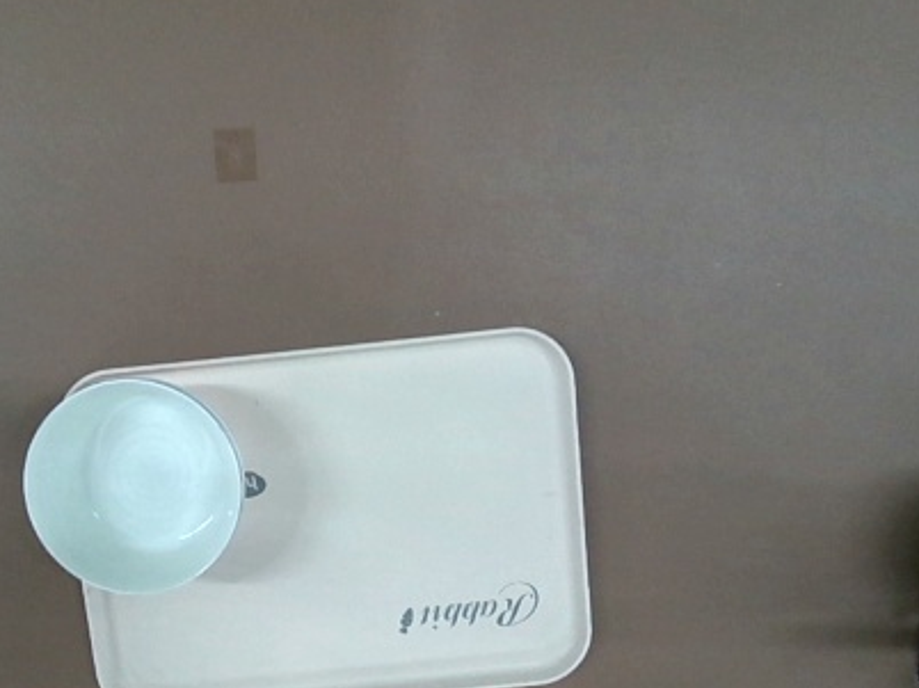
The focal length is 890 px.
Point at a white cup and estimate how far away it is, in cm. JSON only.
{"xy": [136, 483], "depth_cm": 52.2}
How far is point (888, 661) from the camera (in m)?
0.549
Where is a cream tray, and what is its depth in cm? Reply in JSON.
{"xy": [394, 481], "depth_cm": 53.6}
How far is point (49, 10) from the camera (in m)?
0.503
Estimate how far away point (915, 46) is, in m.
0.498
